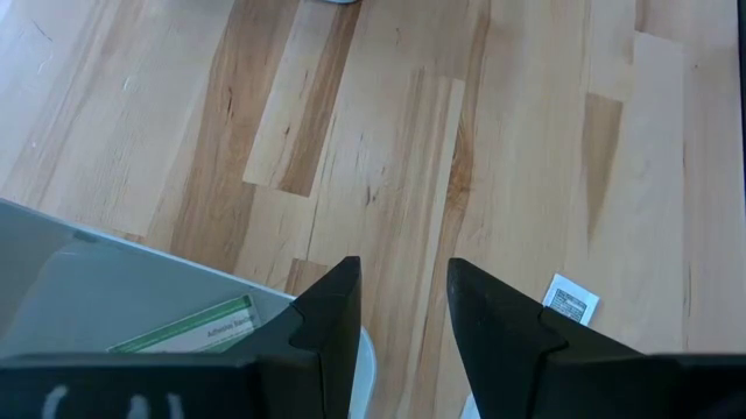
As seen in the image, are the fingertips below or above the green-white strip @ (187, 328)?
above
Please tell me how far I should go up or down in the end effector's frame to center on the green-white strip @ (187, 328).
3.1 in down
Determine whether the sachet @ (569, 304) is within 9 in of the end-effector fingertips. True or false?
true
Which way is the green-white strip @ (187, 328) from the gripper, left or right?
left
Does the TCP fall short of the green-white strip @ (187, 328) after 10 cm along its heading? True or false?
false
